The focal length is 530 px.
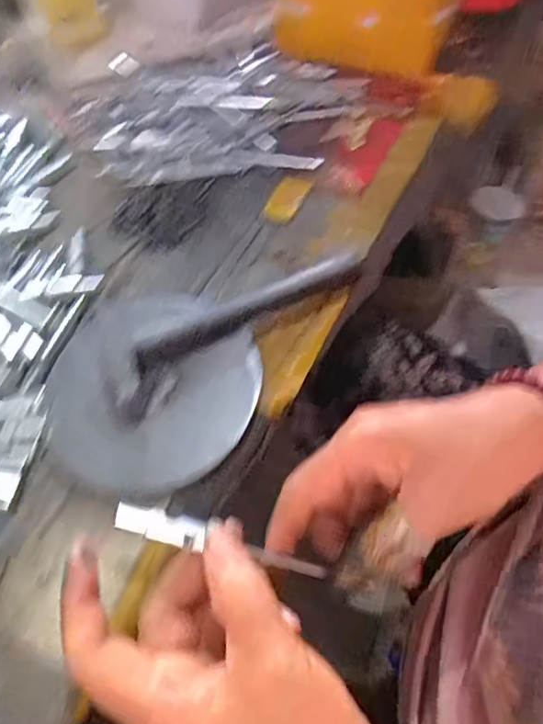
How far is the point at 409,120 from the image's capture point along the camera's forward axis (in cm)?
44.9

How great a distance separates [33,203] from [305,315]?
0.756 feet

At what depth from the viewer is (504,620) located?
11.33 inches

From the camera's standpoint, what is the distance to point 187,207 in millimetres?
407

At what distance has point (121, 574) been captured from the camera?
0.870 ft

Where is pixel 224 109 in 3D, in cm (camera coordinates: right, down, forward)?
(-3.9, -21.2, 43.8)

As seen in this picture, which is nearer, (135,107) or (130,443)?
(130,443)

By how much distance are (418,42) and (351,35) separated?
0.210 ft

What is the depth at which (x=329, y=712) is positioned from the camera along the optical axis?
20.5cm

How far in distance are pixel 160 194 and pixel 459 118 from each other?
339 millimetres

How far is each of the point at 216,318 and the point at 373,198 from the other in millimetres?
164

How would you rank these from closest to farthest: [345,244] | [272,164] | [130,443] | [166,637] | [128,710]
[128,710]
[166,637]
[130,443]
[345,244]
[272,164]

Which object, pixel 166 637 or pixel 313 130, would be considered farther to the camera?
pixel 313 130

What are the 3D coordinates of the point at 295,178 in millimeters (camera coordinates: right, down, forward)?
(19, -145, 415)

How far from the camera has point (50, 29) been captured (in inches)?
20.64

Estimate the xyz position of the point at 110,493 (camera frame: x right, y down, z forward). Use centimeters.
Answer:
(-8.6, 7.1, 28.6)

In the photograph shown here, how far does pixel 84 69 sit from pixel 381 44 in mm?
284

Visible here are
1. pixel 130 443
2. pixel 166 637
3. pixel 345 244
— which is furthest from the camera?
pixel 345 244

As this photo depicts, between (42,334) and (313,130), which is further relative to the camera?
(313,130)

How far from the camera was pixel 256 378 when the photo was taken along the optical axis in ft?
1.031

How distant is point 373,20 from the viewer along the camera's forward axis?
47.2cm

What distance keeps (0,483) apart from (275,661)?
0.172 m

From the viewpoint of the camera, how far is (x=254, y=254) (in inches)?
15.04
